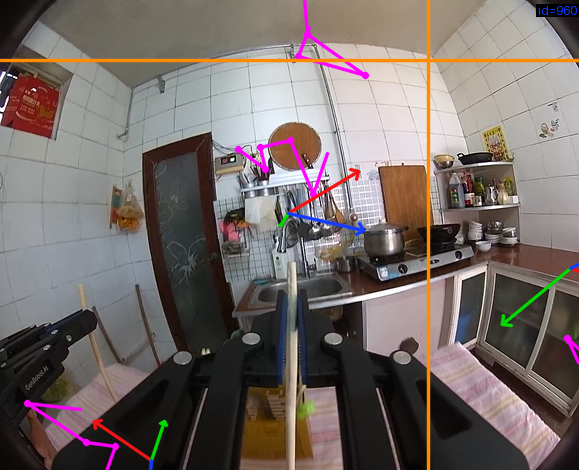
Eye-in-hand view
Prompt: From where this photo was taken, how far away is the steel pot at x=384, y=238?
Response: approx. 1.14 metres

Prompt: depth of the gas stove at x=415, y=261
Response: approx. 1.06 metres

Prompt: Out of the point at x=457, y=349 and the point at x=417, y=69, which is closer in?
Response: the point at x=457, y=349

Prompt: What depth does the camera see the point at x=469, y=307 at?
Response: approx. 1.02 metres

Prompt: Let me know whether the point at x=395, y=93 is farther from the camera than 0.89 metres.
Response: yes

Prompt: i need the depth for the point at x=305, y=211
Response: approx. 1.46 metres

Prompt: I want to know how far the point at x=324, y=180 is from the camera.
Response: approx. 1.47 metres

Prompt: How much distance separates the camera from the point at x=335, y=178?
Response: approx. 1.52 metres

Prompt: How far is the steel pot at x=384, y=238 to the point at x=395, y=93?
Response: approx. 1.37 metres

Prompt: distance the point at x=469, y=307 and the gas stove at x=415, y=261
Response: approx. 0.56 metres

